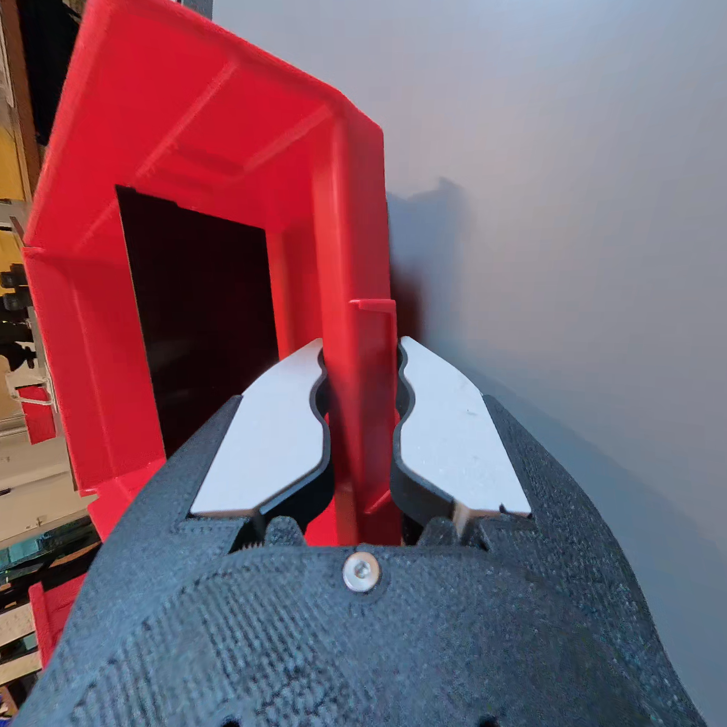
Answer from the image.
Which is nearer to us in this shot, the bright red bin at (197, 157) or the black panel at (200, 322)?
1) the bright red bin 2) the black panel
1) the bright red bin

What is the true 3D distance from the worktop at (570, 197) to the black panel at (200, 322)?
1) 9 cm 2) 16 cm 3) 31 cm
2) 16 cm

How far away from the viewer does the worktop at (570, 197) sit?
1) 40 cm 2) 5 cm 3) 20 cm 4) 10 cm
4) 10 cm

The point at (65, 575) nearer to the lens than the point at (74, 447)?
1) Yes 2) No
2) No

Is the point at (388, 648) nearer the camera than the point at (512, 390) is?
1) No 2) Yes
2) Yes

Camera-to-point at (711, 392) range?
1) 9 cm 2) 6 cm 3) 4 cm 4) 3 cm
1) 9 cm

